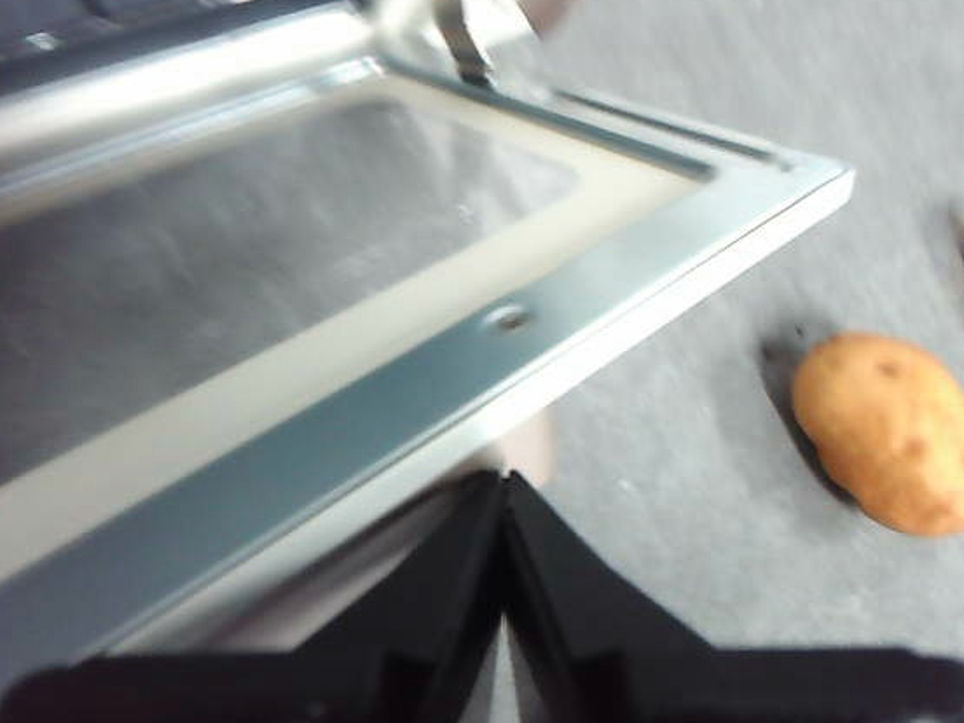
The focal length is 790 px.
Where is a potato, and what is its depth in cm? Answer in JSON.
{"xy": [893, 425], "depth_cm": 31.5}
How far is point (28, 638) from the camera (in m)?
0.102
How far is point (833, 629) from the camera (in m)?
0.340
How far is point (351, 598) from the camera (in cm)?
12.1
